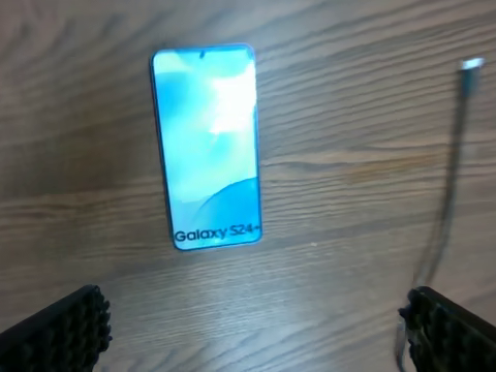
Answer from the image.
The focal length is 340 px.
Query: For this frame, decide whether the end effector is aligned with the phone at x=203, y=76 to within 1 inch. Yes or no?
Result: no
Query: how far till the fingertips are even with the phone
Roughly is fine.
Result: about 7 inches
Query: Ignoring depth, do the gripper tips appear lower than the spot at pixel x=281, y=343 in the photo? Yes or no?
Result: no
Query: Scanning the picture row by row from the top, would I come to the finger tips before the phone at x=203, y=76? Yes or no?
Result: no
